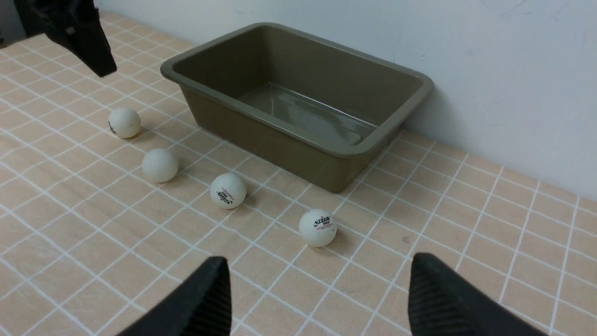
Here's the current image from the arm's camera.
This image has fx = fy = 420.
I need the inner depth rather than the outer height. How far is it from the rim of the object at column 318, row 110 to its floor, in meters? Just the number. 0.089
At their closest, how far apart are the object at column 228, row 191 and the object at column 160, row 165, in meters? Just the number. 0.062
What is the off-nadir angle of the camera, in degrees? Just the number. 51
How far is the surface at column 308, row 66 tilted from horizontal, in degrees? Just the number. 81
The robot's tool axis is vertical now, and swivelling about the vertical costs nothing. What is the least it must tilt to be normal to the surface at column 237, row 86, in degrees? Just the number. 77
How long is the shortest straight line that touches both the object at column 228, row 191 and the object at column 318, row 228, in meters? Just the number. 0.075
